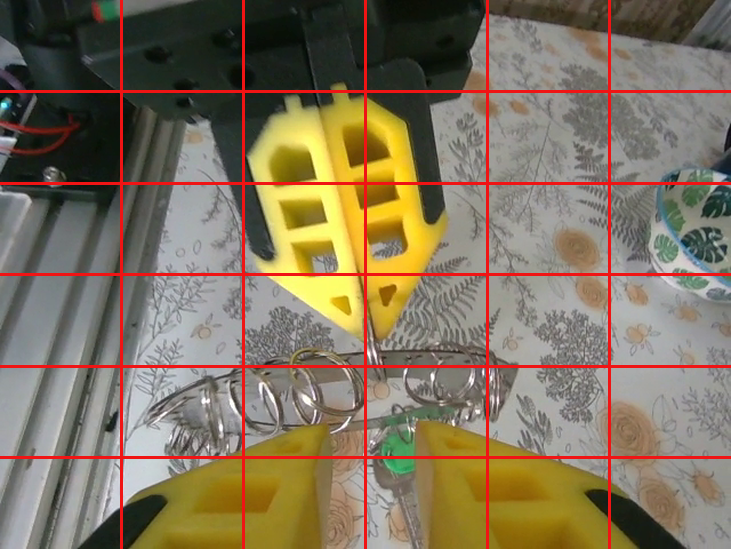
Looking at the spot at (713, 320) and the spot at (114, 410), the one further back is the spot at (713, 320).
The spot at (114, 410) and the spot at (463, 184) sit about 302 mm from each other.
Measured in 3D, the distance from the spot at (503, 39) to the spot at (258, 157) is 522 mm.
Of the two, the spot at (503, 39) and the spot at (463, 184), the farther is the spot at (503, 39).
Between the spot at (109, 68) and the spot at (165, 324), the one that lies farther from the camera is the spot at (165, 324).
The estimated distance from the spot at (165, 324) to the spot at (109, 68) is 197 mm.
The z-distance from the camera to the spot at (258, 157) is 106 mm.
